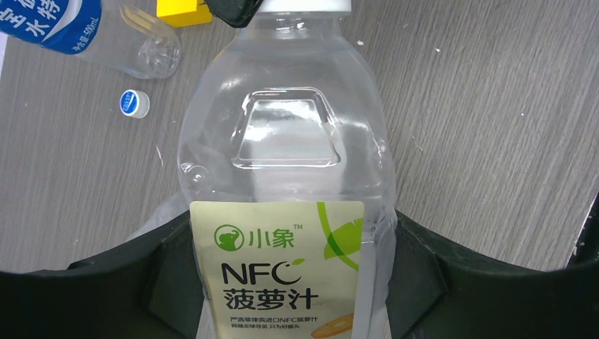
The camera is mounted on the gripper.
Input: After exchanging the positions of the bluish-white cap at <133, 102> and the wider bottle at <287, 173>, would the camera see the wider bottle at <287, 173> as the nearer of the two?
Output: No
Input: In a horizontally flipped copy of this image, which side of the bluish-white cap at <133, 102> would the wider bottle at <287, 173> be on, left or right?
Output: Left
Input: From the camera's view, would pushing the bluish-white cap at <133, 102> on its right side make it slide toward the wider bottle at <287, 173>?
Output: No
Input: Using a heat-style depth colormap where near is light and far is dark, would the wider bottle at <287, 173> or the bluish-white cap at <133, 102> be the darker patch? Answer the wider bottle at <287, 173> or the bluish-white cap at <133, 102>.
Output: The bluish-white cap
